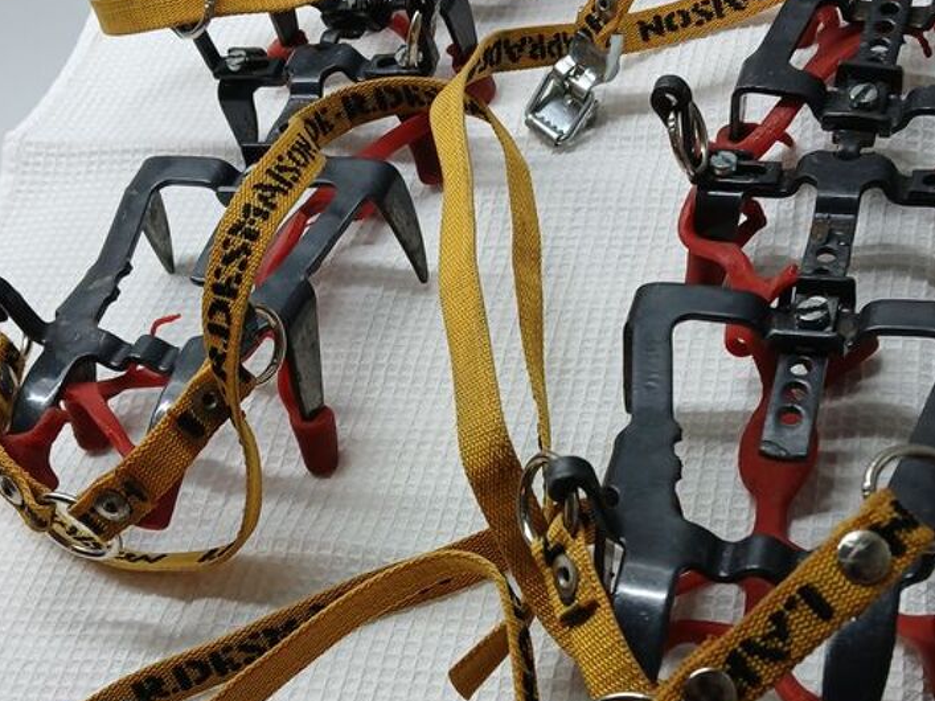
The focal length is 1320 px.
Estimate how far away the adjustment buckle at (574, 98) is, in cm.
45.2
